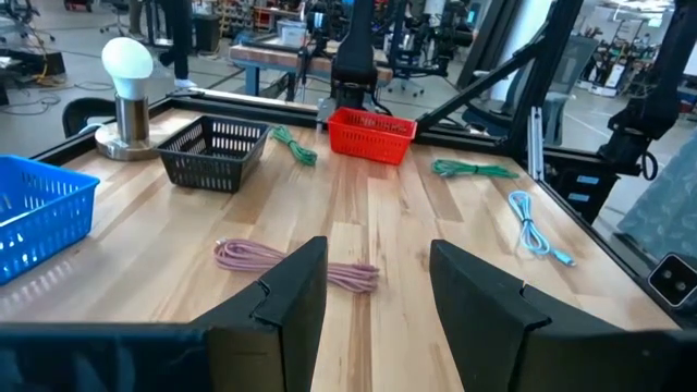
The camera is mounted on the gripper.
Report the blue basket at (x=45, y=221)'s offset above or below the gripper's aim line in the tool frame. Down: 6.3 cm.
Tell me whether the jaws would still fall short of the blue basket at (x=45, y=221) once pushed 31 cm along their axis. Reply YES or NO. NO.
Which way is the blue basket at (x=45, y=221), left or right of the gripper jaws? left
